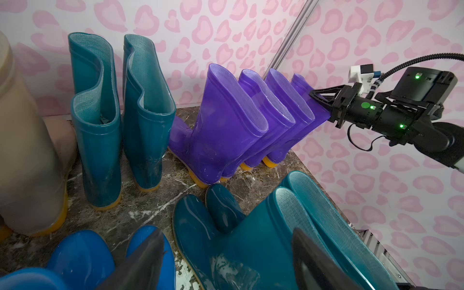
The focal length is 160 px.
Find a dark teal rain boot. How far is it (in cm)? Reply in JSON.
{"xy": [148, 102], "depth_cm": 19.8}
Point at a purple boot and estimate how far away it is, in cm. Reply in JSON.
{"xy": [231, 125], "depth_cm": 29.4}
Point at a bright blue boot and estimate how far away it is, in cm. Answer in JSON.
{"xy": [81, 261], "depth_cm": 25.8}
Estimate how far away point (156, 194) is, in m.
0.400
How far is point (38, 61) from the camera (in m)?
0.341
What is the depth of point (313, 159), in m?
0.752
